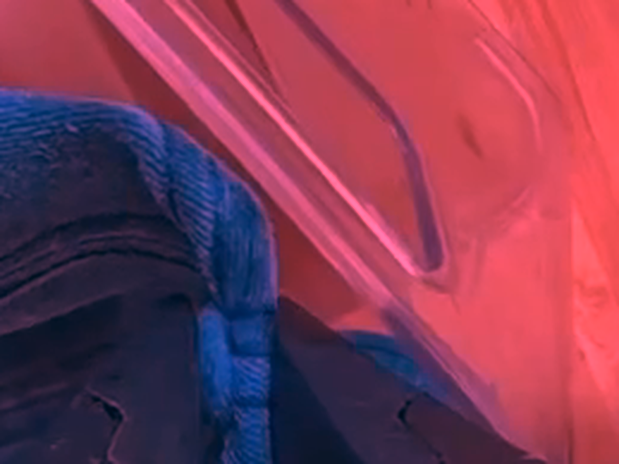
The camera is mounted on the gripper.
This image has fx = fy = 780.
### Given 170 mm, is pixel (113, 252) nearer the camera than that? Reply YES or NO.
YES

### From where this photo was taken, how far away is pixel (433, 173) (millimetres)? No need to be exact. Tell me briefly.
It's 196 mm away.

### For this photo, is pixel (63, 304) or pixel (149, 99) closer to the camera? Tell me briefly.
Pixel (63, 304) is closer.

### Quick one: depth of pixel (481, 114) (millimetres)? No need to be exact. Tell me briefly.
Its depth is about 184 mm.

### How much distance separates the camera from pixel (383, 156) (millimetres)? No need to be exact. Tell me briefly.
It's about 199 mm away.

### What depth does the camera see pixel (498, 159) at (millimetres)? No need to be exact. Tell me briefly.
Depth: 188 mm.

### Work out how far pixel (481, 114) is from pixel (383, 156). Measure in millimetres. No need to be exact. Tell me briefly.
I get 26 mm.

